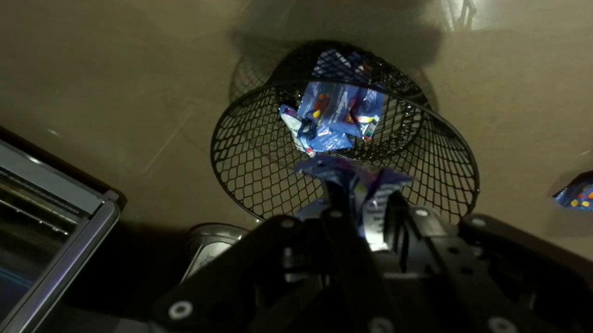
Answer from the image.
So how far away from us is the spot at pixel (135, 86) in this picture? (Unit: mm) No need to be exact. 367 mm
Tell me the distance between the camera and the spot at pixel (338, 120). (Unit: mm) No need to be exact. 283 mm
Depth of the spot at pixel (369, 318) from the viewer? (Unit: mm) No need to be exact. 71 mm
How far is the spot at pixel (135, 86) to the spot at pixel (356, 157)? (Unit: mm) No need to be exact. 249 mm
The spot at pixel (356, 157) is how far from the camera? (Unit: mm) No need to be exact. 352 mm
